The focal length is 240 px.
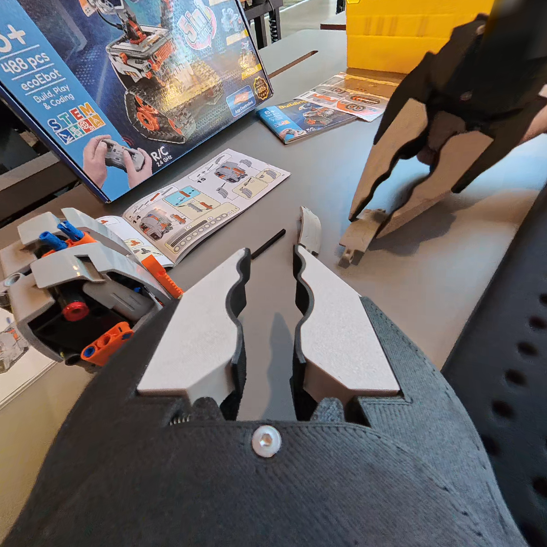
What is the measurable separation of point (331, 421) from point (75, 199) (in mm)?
440

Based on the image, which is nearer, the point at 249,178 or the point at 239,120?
the point at 249,178

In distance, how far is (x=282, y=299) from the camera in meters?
0.213

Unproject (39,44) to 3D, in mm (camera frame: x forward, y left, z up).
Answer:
(231, 225, 220)

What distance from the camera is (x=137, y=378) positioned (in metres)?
0.067

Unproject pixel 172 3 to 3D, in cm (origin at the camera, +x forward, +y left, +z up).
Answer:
(29.0, 12.3, 32.6)

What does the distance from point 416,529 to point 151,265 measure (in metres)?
0.156

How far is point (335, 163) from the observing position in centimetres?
31.4

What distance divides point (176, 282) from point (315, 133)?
0.978 ft

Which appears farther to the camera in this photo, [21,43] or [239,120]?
[239,120]

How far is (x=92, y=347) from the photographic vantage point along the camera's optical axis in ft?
0.397

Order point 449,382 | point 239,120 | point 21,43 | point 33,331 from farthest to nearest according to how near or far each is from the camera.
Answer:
1. point 239,120
2. point 21,43
3. point 449,382
4. point 33,331

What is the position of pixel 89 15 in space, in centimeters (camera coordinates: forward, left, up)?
(24.8, 19.0, 26.6)

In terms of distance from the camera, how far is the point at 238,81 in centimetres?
36.1

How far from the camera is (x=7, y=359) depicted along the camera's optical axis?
0.212 meters

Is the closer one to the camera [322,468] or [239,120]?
[322,468]

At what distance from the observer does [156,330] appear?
0.081m

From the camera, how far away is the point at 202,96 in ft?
1.096

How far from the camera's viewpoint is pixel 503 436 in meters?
0.126

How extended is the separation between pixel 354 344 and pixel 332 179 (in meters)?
0.265

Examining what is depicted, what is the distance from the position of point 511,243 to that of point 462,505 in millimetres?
249

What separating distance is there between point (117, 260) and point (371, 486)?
0.126 meters

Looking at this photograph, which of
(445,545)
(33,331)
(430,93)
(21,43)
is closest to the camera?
(445,545)
